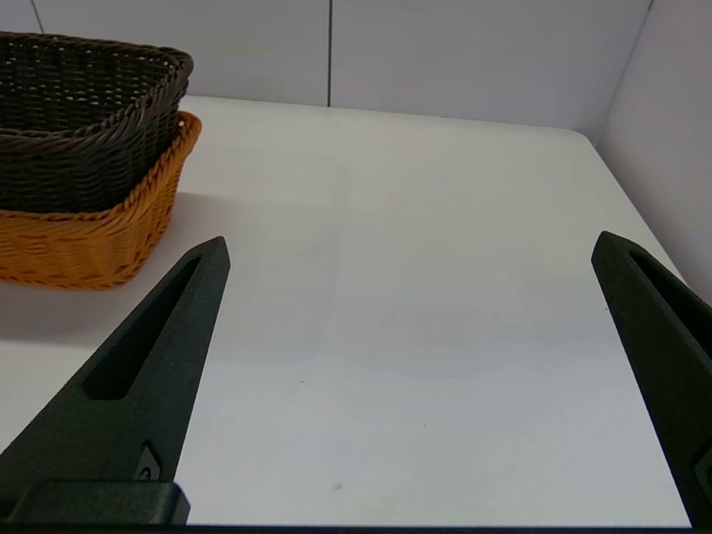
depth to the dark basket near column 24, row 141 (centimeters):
29.6
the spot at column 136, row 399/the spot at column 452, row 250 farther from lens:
spot at column 452, row 250
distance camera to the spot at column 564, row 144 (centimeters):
62.5
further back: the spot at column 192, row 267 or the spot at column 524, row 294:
spot at column 524, row 294
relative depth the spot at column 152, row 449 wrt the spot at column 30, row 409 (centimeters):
-20.7
